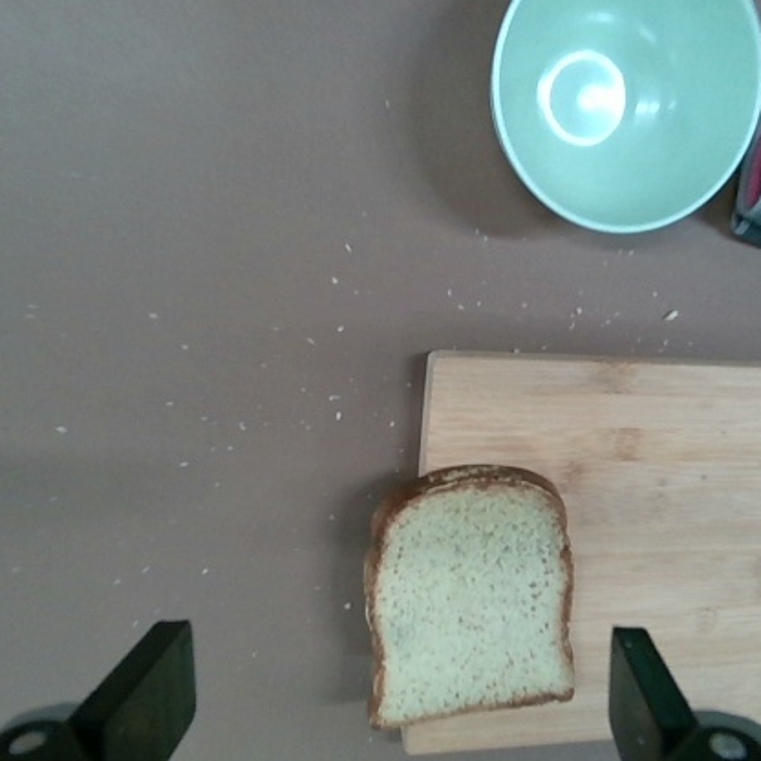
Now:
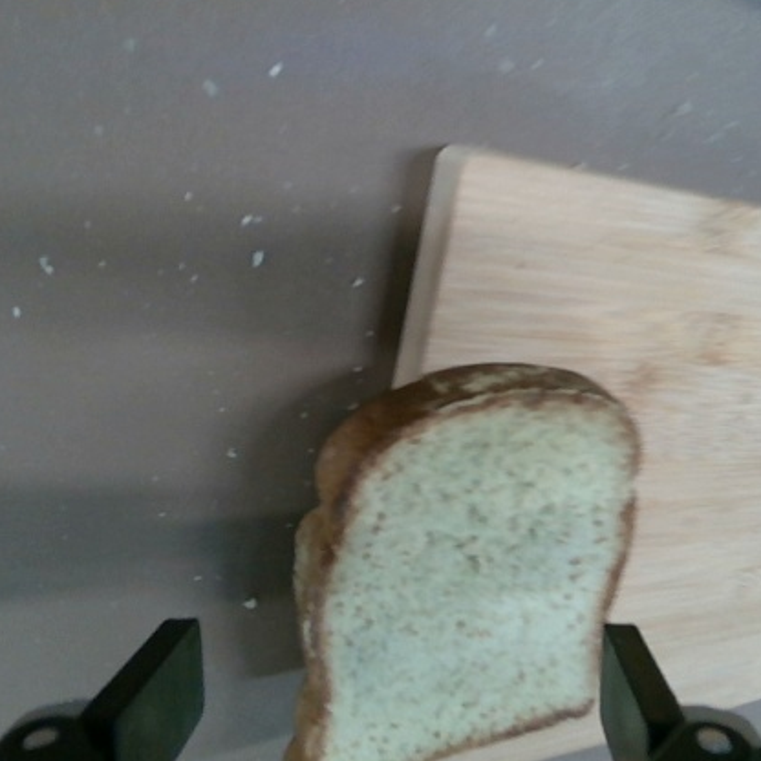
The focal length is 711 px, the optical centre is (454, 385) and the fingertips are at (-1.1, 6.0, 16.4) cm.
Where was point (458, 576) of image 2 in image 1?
[453, 588]
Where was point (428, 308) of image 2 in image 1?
[426, 436]
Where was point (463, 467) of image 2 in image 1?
[446, 522]
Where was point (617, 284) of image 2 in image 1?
[542, 416]
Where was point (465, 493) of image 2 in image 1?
[450, 537]
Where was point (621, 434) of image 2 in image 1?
[547, 505]
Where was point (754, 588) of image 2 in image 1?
[716, 624]
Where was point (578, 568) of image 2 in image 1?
[536, 589]
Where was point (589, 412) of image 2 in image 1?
[522, 491]
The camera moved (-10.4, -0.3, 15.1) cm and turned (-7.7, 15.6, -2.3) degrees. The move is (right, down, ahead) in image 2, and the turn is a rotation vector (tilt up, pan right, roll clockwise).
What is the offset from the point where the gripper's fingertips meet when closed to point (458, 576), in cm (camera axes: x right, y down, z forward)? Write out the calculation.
In image 1: (453, 588)
Lens distortion: small
Corrected for the turn = (453, 588) rotated by (7.7, -15.6, 2.3) degrees = (251, 489)
Disparity in x = 251 − 458 = -207 px
Pixels from centre = 251 − 454 = -203 px
Depth = (focal length × move right − pixels from centre × move ahead) / disparity = (711 × (-10.4) − (-203) × 15.1) / (-207) = (-7394.4 − (-3065.3)) / (-207) = -4329.1 / (-207) = 20.9 cm
Right of the camera = (x − centre x) × depth / focal length = (458 − 454) × 20.9 / 711 = 0.1 cm
Down from the camera = (y − centre y) × depth / focal length = (576 − 385) × 20.9 / 711 = 5.6 cm
From the fingertips = (right, down, depth) − fingertips = (0.1, 5.6, 20.9) − (-1.1, 6.0, 16.4) = (1.2, -0.4, 4.5) cm
Between the fingers? no
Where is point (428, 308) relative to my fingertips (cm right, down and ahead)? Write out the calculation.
In image 1: (426, 436)
Lens distortion: small
Corrected for the turn = (426, 436) rotated by (7.7, -15.6, 2.3) degrees = (225, 335)
Disparity in x = 225 − 428 = -203 px
Pixels from centre = 225 − 454 = -229 px
Depth = (focal length × move right − pixels from centre × move ahead) / disparity = (711 × (-10.4) − (-229) × 15.1) / (-203) = (-7394.4 − (-3457.9)) / (-203) = -3936.5 / (-203) = 19.4 cm
Right of the camera = (x − centre x) × depth / focal length = (428 − 454) × 19.4 / 711 = -0.7 cm
Down from the camera = (y − centre y) × depth / focal length = (308 − 385) × 19.4 / 711 = -2.1 cm
From the fingertips = (right, down, depth) − fingertips = (-0.7, -2.1, 19.4) − (-1.1, 6.0, 16.4) = (0.4, -8.1, 3.0) cm
Between the fingers? no
